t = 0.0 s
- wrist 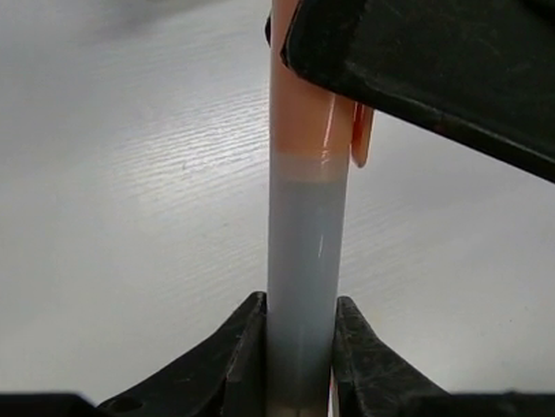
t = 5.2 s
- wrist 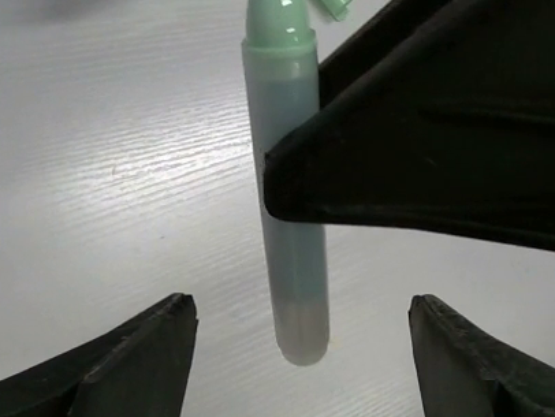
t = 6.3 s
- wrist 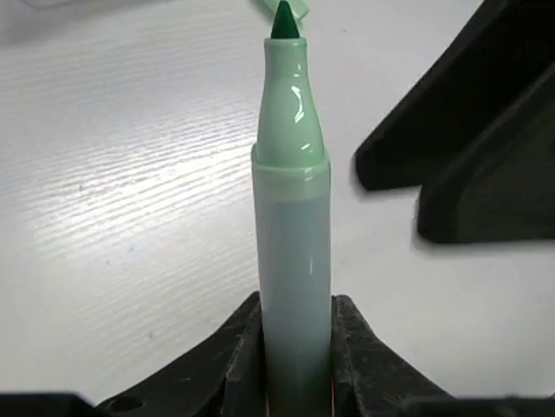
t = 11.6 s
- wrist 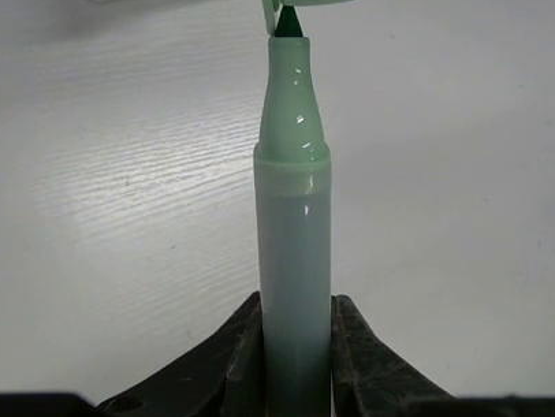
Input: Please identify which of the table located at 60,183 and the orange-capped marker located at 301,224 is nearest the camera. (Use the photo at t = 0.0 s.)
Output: The orange-capped marker
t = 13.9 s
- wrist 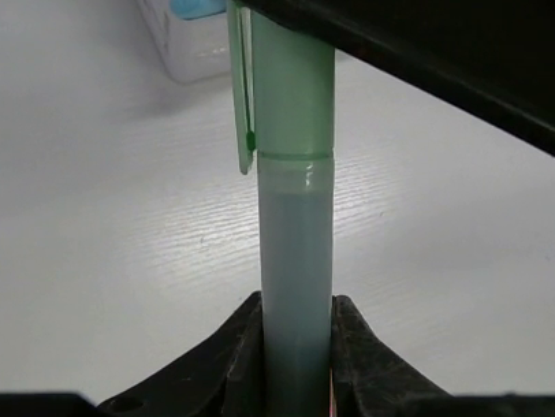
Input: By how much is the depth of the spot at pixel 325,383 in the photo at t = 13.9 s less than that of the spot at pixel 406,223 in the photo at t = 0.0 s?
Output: 316 millimeters
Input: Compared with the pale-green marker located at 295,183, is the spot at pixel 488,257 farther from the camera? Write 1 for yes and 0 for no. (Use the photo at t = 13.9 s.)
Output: 1
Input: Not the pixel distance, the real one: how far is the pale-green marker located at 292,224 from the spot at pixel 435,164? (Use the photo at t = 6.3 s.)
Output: About 70 millimeters
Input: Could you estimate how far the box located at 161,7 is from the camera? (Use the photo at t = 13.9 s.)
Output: About 350 millimeters
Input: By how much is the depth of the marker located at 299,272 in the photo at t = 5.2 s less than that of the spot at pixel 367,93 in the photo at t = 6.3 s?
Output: 319 millimeters
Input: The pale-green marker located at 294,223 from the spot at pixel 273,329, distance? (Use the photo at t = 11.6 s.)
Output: About 25 millimeters
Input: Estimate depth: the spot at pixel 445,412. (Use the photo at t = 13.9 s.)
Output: About 32 millimeters
